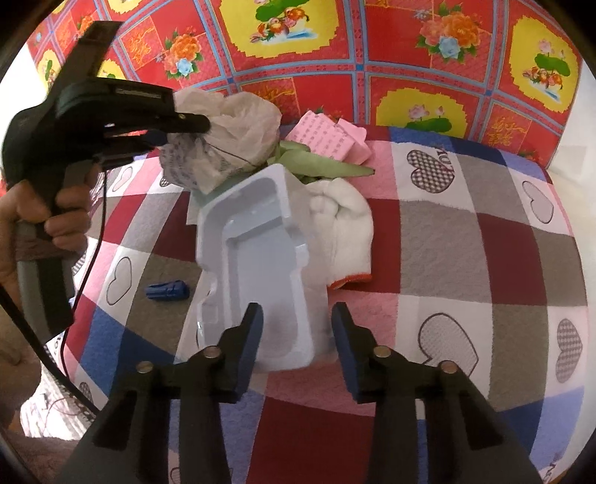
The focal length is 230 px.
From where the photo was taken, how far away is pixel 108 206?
0.268 meters

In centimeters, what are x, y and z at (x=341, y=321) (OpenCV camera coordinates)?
(1.9, 3.1, 9.5)

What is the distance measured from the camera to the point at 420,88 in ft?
0.555

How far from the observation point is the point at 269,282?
0.133 metres

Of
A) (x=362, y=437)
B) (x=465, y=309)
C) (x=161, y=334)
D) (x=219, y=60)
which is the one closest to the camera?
(x=362, y=437)

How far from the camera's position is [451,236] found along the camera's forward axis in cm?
14.4

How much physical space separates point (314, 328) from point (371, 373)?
0.100ft

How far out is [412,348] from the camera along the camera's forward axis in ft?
0.380

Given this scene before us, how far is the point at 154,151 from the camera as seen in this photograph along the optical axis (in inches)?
12.15

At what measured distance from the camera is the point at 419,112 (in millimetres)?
196

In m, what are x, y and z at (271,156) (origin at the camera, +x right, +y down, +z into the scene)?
(-0.023, -0.080, 0.184)

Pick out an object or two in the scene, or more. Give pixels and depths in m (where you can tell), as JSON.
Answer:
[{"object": "leaf-shaped scrap", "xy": [320, 166], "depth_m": 0.159}, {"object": "crumpled bag", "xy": [238, 123]}, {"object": "white plastic tray", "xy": [253, 261], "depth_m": 0.142}, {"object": "small cap", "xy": [168, 290], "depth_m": 0.161}, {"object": "flowered sheet", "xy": [324, 45]}, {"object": "checked cloth", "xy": [428, 238], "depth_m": 0.147}]

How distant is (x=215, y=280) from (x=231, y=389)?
0.275 feet

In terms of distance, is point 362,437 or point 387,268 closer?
point 362,437

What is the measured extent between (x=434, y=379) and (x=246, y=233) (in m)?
0.130

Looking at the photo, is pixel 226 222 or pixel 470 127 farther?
pixel 470 127

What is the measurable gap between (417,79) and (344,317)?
0.777 ft

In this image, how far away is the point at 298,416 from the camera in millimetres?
111
